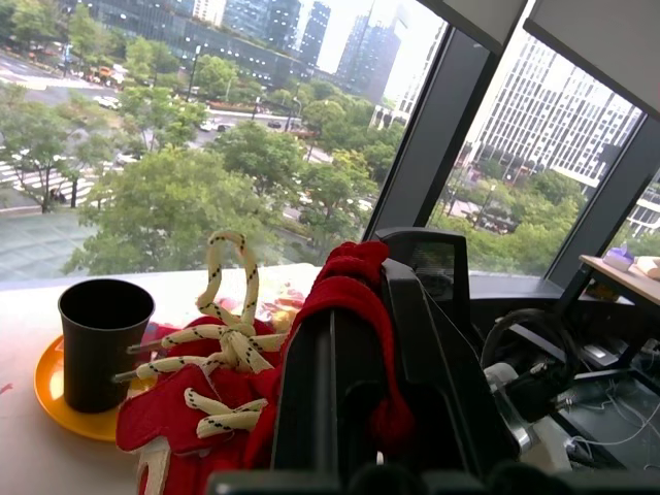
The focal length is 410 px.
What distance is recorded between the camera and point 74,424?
39.6 cm

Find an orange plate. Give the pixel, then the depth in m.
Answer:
(51, 387), 0.418 m

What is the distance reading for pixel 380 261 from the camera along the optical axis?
3.52 inches

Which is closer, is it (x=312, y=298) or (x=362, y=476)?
(x=362, y=476)

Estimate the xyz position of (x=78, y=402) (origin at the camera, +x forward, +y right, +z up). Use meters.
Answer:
(0.405, -0.252, -0.153)

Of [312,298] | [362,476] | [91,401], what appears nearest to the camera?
[362,476]

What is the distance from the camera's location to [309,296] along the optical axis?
0.079 meters

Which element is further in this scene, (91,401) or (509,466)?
(91,401)

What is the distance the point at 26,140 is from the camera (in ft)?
2.210

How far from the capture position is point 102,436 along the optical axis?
397mm

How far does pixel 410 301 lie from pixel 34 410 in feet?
1.542

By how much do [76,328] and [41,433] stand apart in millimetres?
110

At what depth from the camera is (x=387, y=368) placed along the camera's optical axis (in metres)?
0.063

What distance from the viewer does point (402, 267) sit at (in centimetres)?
8.8

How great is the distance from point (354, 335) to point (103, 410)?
445 millimetres

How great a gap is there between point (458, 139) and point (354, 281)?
1159 millimetres

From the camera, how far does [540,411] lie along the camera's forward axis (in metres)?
0.296

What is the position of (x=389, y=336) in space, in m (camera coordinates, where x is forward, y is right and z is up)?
(0.066, 0.009, -0.014)
